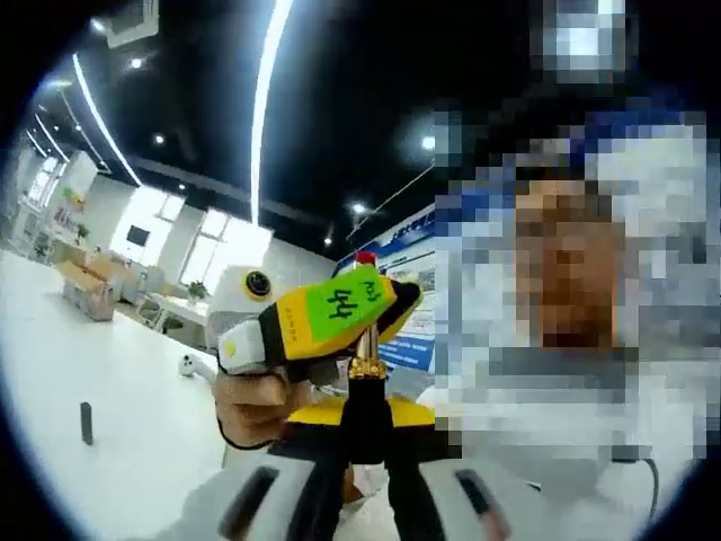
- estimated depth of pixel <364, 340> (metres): 0.115
